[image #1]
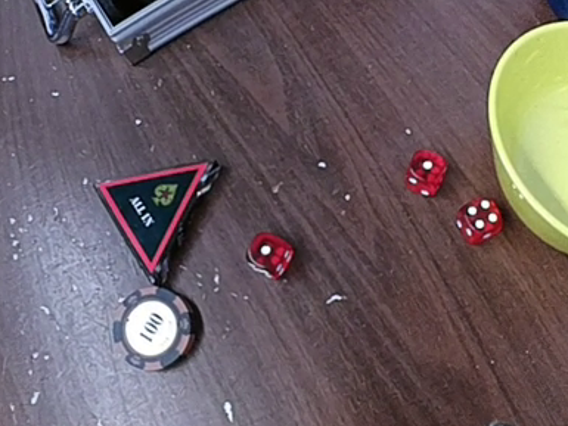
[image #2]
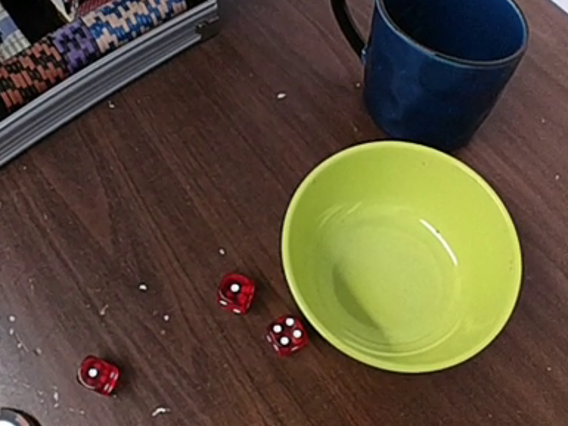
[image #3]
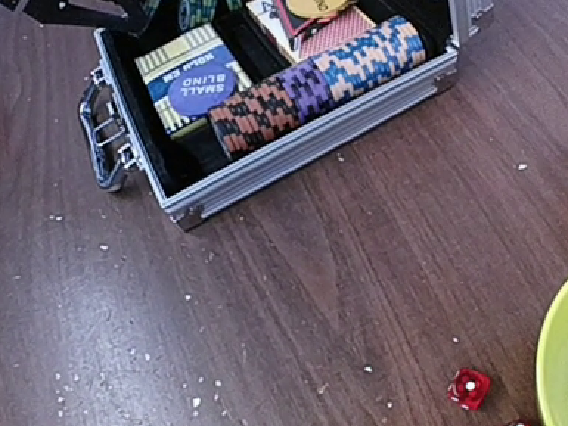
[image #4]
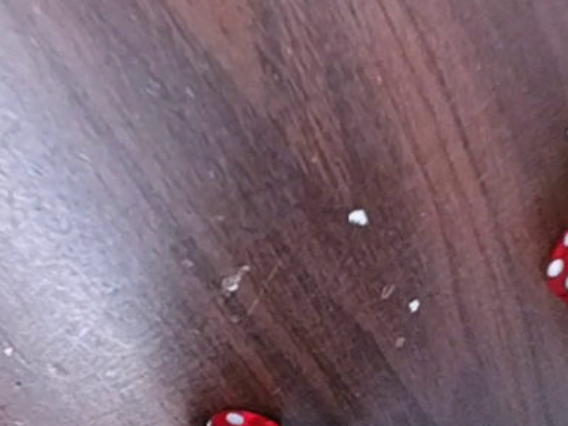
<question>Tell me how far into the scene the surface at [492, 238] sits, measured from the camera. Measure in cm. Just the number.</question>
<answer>9.2</answer>
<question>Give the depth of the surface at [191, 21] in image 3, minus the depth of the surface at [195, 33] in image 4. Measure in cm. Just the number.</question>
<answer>28.9</answer>
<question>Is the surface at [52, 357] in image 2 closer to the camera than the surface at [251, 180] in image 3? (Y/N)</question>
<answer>Y</answer>
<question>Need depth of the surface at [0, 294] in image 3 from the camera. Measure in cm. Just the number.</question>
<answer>30.8</answer>
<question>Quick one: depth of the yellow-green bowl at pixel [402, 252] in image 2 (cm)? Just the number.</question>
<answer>25.6</answer>
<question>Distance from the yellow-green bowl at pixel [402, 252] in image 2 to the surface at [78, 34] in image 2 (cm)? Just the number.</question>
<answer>23.6</answer>
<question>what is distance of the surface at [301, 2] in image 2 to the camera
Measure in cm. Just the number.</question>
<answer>36.9</answer>
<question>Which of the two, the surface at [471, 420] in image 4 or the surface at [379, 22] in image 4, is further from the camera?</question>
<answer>surface at [471, 420] in image 4</answer>
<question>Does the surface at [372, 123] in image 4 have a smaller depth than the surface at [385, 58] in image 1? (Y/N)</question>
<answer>Y</answer>
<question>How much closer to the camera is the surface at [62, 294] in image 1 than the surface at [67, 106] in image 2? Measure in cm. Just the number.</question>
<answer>5.3</answer>
